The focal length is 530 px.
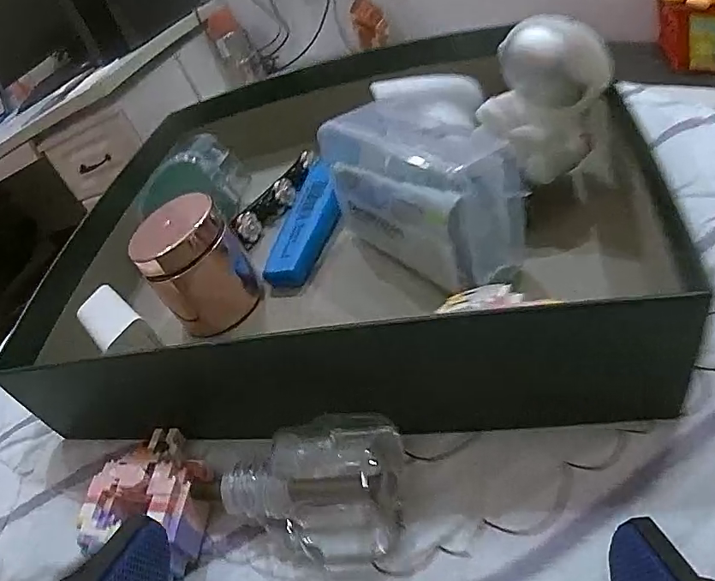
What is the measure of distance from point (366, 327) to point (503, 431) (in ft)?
0.205

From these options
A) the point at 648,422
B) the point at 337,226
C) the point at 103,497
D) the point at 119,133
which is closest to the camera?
the point at 648,422

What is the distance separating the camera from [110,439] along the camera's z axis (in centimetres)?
21.7

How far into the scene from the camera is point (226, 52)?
1271 millimetres

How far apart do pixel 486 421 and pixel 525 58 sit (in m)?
0.145

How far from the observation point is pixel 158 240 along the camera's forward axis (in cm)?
21.7

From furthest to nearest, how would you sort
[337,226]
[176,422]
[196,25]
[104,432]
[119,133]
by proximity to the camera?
1. [196,25]
2. [119,133]
3. [337,226]
4. [104,432]
5. [176,422]

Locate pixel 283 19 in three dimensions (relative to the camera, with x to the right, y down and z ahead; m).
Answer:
(-0.207, -0.747, 1.301)

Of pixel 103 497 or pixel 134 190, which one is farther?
pixel 134 190

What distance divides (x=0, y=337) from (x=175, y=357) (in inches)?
77.77

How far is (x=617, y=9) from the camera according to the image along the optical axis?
104.3cm

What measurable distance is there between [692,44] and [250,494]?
117.7cm

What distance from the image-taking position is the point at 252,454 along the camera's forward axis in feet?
0.614

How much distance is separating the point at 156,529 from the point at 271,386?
0.229 ft

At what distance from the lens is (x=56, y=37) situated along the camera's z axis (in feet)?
4.160

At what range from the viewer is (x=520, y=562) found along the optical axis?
0.418ft

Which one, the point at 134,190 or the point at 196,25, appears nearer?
the point at 134,190

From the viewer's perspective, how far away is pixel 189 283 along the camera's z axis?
0.722ft

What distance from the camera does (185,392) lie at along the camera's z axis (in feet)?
0.571

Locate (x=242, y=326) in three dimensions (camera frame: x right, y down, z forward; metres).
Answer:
(-0.053, 0.016, 0.239)

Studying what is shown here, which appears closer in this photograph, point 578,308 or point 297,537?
point 578,308

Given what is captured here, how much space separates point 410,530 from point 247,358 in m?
0.071

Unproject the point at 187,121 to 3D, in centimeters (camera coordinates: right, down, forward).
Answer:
(-12.2, -12.5, 35.5)
